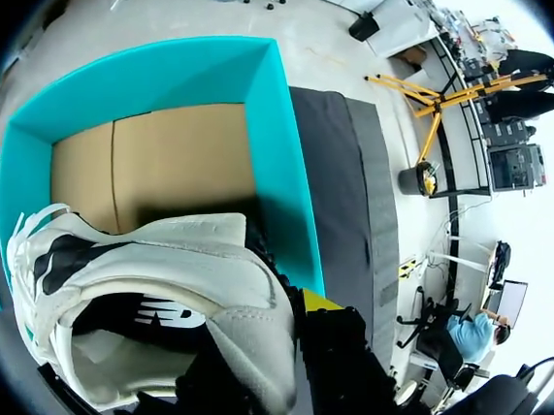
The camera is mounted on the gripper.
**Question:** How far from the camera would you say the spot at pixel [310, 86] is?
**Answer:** 1231 mm

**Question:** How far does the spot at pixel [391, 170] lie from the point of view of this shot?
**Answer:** 1450 mm

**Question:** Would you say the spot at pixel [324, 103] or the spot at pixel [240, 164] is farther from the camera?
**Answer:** the spot at pixel [324, 103]

